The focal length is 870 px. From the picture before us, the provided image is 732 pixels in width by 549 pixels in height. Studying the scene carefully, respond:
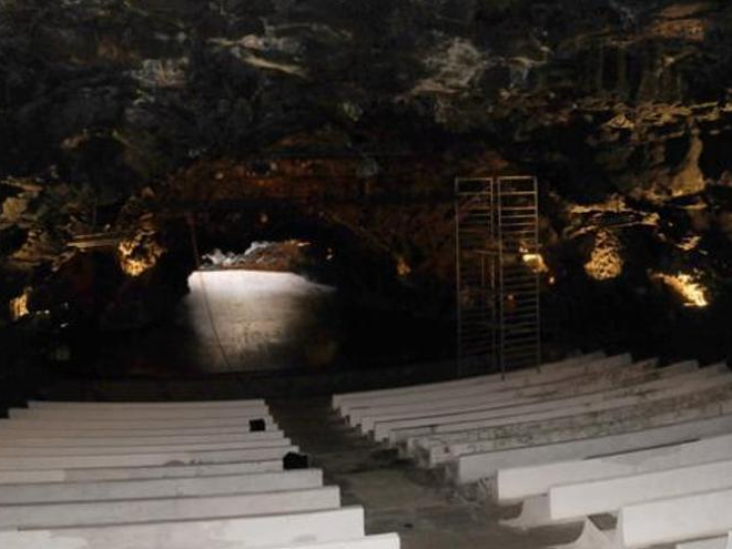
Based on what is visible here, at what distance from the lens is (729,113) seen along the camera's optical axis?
9.01 meters

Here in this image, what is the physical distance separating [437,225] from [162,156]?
6709 millimetres

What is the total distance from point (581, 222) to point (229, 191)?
5535 millimetres

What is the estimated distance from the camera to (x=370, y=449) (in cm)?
841

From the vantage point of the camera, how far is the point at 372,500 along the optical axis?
6855 mm

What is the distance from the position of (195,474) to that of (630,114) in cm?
620

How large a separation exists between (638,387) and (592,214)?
3796 millimetres

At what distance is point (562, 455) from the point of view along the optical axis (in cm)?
666

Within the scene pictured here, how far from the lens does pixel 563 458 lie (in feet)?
21.8

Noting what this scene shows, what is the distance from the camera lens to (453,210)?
583 inches

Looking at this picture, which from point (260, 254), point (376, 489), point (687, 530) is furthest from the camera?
point (260, 254)

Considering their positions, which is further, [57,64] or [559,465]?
[57,64]

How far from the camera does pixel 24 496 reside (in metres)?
5.81

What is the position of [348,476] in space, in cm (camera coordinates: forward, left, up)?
(762, 15, -178)

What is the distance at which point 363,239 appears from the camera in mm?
17251

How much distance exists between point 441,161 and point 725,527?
29.1 ft

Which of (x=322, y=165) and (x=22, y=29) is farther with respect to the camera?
(x=322, y=165)

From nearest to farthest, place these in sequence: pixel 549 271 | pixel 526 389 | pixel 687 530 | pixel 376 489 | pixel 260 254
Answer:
pixel 687 530
pixel 376 489
pixel 526 389
pixel 549 271
pixel 260 254

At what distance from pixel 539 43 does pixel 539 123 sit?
2.37m

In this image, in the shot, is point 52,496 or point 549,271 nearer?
point 52,496

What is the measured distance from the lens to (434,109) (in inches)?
393

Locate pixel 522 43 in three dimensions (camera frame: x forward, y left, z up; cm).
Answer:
(814, -148, 217)

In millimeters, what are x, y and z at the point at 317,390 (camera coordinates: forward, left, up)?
(12598, 702, -1695)
